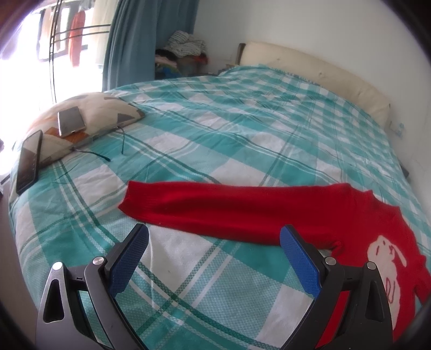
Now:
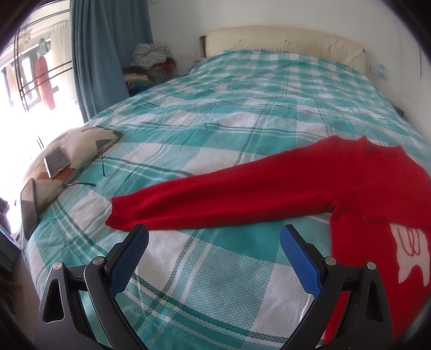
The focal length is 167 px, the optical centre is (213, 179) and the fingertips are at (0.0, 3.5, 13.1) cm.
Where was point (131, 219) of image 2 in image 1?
[148, 210]
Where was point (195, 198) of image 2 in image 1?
[220, 207]
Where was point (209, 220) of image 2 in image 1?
[231, 232]
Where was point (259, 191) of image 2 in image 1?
[279, 217]
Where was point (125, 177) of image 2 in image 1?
[146, 162]
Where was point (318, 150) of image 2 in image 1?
[332, 193]
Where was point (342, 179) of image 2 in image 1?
[346, 224]
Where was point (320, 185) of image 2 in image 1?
[329, 225]
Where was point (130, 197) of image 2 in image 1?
[150, 186]
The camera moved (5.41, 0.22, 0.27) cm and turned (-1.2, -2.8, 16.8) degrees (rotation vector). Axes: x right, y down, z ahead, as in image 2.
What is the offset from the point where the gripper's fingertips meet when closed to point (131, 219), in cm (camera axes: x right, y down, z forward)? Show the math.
Same point in image 1: (148, 210)
Lens distortion: too large to triangulate
Depth by eye ~ 20.8 cm
Right of the camera ~ -11.4 cm
Down from the camera ~ 5.6 cm
Offset = (right, down, depth) - fingertips = (-11.4, 5.6, 20.8) - (0.0, 3.5, 13.1) = (-11.4, 2.1, 7.7) cm
Is that point where the fingertips would close? no
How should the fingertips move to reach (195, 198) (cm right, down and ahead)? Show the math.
Same point in image 1: (220, 207)
Lens distortion: small
With the camera's turn undone = (220, 207) rotated by (1.2, 2.8, -16.8) degrees = (235, 199)
Parallax in x = 235 - 195 = 40 px
Pixels from centre = 235 - 213 = 22 px
Depth = (focal length * move right - pixels from centre * move ahead) / parallax = (167 * 5.41 - 22 * 0.27) / 40 = (903.47 - 5.94) / 40 = 897.53 / 40 = 22.4 cm
Right of the camera = (x - centre x) * depth / focal length = (195 - 213) * 22.4 / 167 = -2.4 cm
Down from the camera = (y - centre y) * depth / focal length = (198 - 179) * 22.4 / 167 = 2.5 cm
Offset = (right, down, depth) - fingertips = (-2.4, 2.5, 22.4) - (0.0, 3.5, 13.1) = (-2.4, -1.0, 9.3) cm
Is that point where the fingertips would close? no
